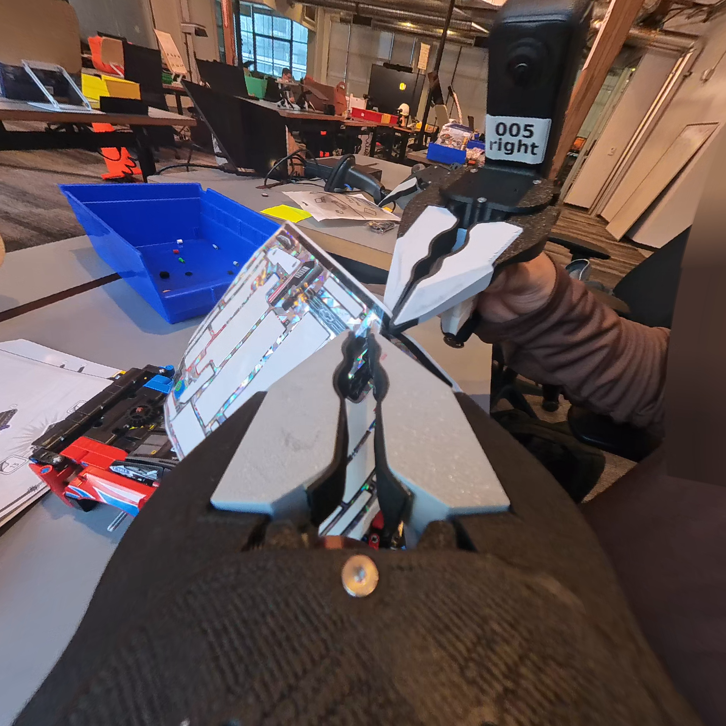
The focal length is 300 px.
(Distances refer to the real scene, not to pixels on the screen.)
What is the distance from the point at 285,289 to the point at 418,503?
164mm

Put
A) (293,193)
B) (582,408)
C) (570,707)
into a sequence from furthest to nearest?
(293,193) > (582,408) > (570,707)

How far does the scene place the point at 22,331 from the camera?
356 mm

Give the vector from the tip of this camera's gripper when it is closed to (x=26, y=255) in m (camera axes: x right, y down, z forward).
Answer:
(-0.525, -0.153, 0.324)

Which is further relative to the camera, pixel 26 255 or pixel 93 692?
pixel 26 255

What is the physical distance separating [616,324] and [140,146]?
2.288 m

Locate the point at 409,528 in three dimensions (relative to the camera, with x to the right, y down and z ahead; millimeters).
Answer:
(11, 40, 74)

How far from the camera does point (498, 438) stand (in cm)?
7.9

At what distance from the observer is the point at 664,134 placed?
4.343 metres

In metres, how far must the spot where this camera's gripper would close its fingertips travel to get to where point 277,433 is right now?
0.082

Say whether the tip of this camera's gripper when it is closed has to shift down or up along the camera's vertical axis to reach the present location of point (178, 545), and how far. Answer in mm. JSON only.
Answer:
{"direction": "down", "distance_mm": 49}

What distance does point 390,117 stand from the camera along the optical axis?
4789 millimetres

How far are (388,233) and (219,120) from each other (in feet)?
1.686

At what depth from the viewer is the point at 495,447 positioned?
0.253 feet

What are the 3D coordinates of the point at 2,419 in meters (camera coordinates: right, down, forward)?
(-0.318, 0.050, 0.269)

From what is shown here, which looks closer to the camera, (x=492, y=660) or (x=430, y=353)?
(x=492, y=660)

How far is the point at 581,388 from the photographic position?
324 millimetres

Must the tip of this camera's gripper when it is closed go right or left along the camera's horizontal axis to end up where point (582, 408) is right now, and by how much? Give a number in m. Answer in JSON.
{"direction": "right", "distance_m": 0.263}

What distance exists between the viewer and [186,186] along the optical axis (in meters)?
0.572

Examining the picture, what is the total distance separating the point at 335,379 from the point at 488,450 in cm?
5.0

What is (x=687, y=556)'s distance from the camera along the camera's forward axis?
175mm

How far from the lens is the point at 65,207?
2210 mm

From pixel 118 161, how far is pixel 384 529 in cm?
368.1

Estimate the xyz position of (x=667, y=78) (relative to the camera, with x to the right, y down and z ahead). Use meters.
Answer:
(4.454, -4.161, 4.448)

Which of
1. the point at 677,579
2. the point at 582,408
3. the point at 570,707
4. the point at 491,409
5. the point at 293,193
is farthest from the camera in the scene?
the point at 491,409

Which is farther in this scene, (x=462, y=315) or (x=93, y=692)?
(x=462, y=315)

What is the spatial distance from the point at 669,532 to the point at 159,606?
272 mm
